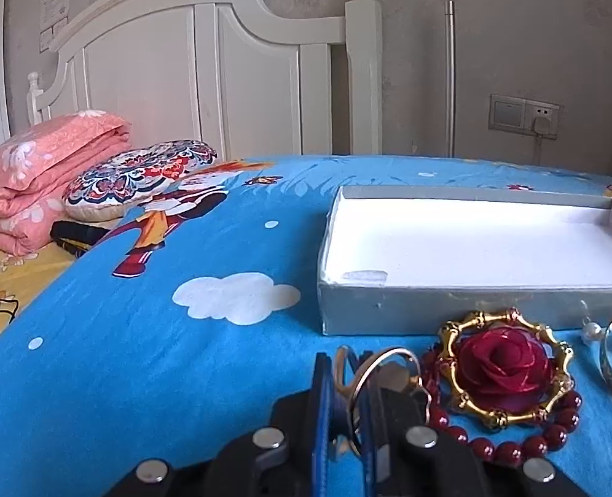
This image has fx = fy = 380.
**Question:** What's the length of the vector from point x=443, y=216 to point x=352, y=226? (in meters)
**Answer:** 0.085 m

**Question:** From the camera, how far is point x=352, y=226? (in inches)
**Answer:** 12.5 in

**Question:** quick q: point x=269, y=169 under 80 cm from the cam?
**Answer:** Yes

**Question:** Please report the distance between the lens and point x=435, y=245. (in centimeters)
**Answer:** 28.4 cm

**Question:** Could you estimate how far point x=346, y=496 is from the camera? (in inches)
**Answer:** 4.7 in

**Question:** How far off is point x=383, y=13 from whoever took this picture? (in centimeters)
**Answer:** 78.8 cm

